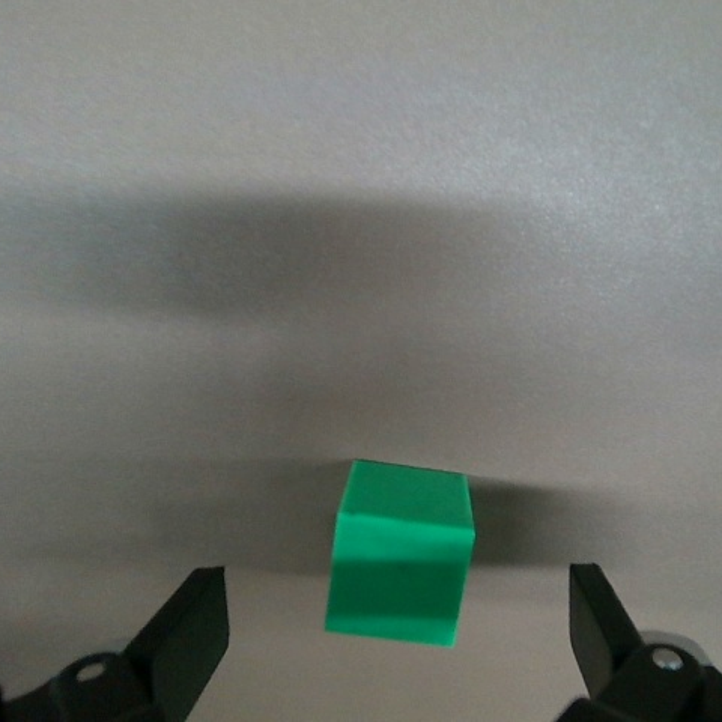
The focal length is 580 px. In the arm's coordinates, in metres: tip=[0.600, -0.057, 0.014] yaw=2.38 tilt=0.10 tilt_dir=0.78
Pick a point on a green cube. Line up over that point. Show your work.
Green cube: pixel (405, 522)
Spot straight below the gripper: (398, 575)
Offset right in the image ≈ 0.003 m
Offset up in the image ≈ 0.023 m
Image right, in the arm's axes = (cos(yaw), sin(yaw)) = (cos(2.38), sin(2.38)) = (-0.724, 0.690)
Image up, in the arm's axes = (-sin(yaw), cos(yaw)) = (-0.690, -0.724)
Move = offset right · image right + offset up · image up = 0.003 · (-0.724, 0.690) + 0.023 · (-0.690, -0.724) = (-0.018, -0.015) m
New position = tip + move = (0.600, -0.057) + (-0.018, -0.015) = (0.582, -0.072) m
Distance to move = √((-0.018)² + (-0.015)²) = 0.023 m
Lined up before moving (within 0.02 m)? 0.023 ≥ 0.02, so no
